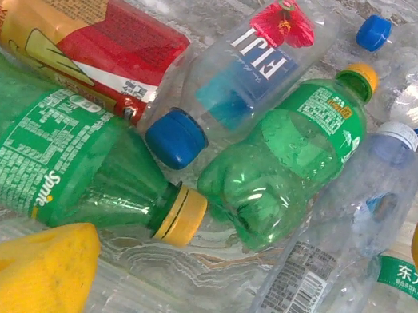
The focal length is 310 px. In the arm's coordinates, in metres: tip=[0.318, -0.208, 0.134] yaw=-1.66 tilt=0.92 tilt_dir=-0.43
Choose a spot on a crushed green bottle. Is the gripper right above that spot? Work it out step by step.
Crushed green bottle: pixel (285, 154)
Spot straight below the gripper: (192, 244)
Error right in the picture ≈ 0.045 m
Error up in the picture ≈ 0.048 m
Picture right, in the arm's axes = (cos(yaw), sin(yaw)) = (cos(-1.66), sin(-1.66)) = (-0.089, -0.996)
Picture up, in the arm's axes = (-sin(yaw), cos(yaw)) = (0.996, -0.089)
Move = error right · picture right + error up · picture up = 0.045 · (-0.089, -0.996) + 0.048 · (0.996, -0.089) = (0.044, -0.049) m
New position = tip + move = (0.318, -0.208) + (0.044, -0.049) = (0.362, -0.257) m
Length of the move = √(0.044² + (-0.049)²) = 0.066 m
Lined up (within 0.02 m)? 0.066 ≥ 0.02, so no
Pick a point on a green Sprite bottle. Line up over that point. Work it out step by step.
Green Sprite bottle: pixel (70, 161)
Spot straight below the gripper: (192, 244)
Error right in the picture ≈ -0.060 m
Error up in the picture ≈ 0.031 m
Picture right, in the arm's axes = (cos(yaw), sin(yaw)) = (cos(-1.66), sin(-1.66)) = (-0.089, -0.996)
Picture up, in the arm's axes = (-sin(yaw), cos(yaw)) = (0.996, -0.089)
Move = error right · picture right + error up · picture up = -0.060 · (-0.089, -0.996) + 0.031 · (0.996, -0.089) = (0.036, 0.057) m
New position = tip + move = (0.318, -0.208) + (0.036, 0.057) = (0.354, -0.151) m
Length of the move = √(0.036² + 0.057²) = 0.067 m
Lined up to begin with (within 0.02 m)? 0.067 ≥ 0.02, so no
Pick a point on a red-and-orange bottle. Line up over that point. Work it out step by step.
Red-and-orange bottle: pixel (86, 34)
Spot straight below the gripper: (192, 244)
Error right in the picture ≈ -0.066 m
Error up in the picture ≈ 0.096 m
Picture right, in the arm's axes = (cos(yaw), sin(yaw)) = (cos(-1.66), sin(-1.66)) = (-0.089, -0.996)
Picture up, in the arm's axes = (-sin(yaw), cos(yaw)) = (0.996, -0.089)
Move = error right · picture right + error up · picture up = -0.066 · (-0.089, -0.996) + 0.096 · (0.996, -0.089) = (0.101, 0.057) m
New position = tip + move = (0.318, -0.208) + (0.101, 0.057) = (0.419, -0.151) m
Length of the move = √(0.101² + 0.057²) = 0.116 m
Lined up to begin with (within 0.02 m)? 0.116 ≥ 0.02, so no
